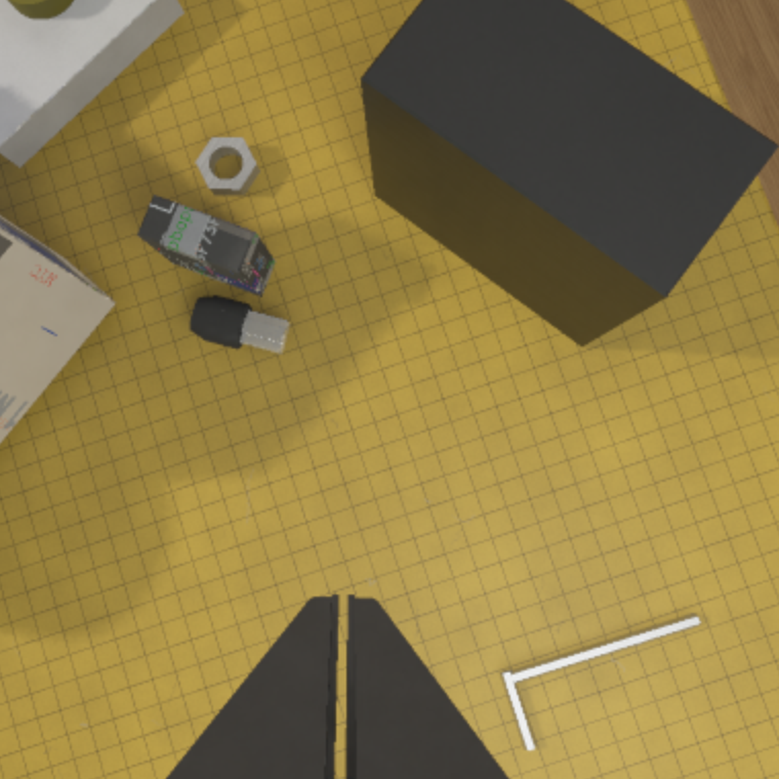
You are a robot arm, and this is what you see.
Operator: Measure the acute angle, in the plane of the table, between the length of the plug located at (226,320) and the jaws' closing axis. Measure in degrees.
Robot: approx. 14 deg
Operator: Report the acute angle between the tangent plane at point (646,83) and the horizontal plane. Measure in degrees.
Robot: approx. 0 deg
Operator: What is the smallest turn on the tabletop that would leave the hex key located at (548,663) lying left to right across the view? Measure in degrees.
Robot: approx. 18 deg
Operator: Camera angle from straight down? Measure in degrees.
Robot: approx. 4 deg
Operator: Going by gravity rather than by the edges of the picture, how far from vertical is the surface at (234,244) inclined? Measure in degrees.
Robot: approx. 89 deg
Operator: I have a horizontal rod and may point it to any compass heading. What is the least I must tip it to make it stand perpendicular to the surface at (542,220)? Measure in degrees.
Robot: approx. 1 deg
